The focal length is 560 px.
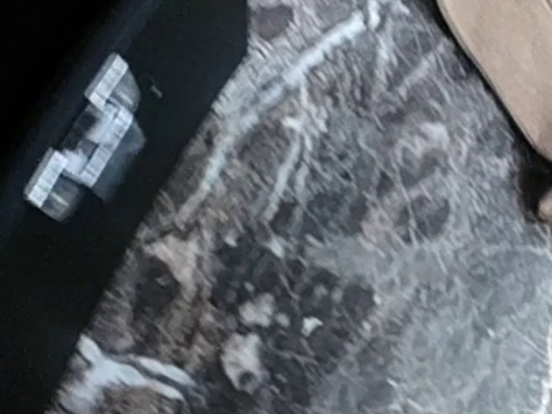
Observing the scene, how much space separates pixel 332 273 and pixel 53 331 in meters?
0.081

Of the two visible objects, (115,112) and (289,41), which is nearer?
(115,112)

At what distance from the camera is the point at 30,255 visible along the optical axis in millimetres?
103

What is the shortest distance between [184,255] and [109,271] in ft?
0.076

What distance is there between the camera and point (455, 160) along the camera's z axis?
0.579 ft

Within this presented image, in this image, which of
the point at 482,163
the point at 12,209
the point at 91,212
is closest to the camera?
the point at 12,209

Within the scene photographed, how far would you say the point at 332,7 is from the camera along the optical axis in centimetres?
18.9

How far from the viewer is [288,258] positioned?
167 mm

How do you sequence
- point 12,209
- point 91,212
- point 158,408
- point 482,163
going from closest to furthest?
point 12,209 → point 91,212 → point 158,408 → point 482,163

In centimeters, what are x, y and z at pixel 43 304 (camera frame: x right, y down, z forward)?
(-5.3, 2.1, 11.9)

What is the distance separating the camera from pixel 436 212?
0.564 ft

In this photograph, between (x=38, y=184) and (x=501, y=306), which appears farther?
(x=501, y=306)

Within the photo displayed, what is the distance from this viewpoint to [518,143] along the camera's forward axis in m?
0.179

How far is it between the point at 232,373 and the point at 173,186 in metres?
0.059

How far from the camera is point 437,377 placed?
0.159 m

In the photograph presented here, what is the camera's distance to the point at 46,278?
115mm

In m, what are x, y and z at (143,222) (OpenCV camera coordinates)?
(-0.040, 0.004, 0.169)

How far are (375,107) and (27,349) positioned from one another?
0.126 m

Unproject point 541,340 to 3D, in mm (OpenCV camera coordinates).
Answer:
(84, 42, 162)

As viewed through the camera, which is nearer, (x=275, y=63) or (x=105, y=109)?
(x=105, y=109)

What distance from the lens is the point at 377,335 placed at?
0.162m

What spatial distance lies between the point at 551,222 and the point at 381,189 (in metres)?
0.059

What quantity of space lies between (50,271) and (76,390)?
58 mm
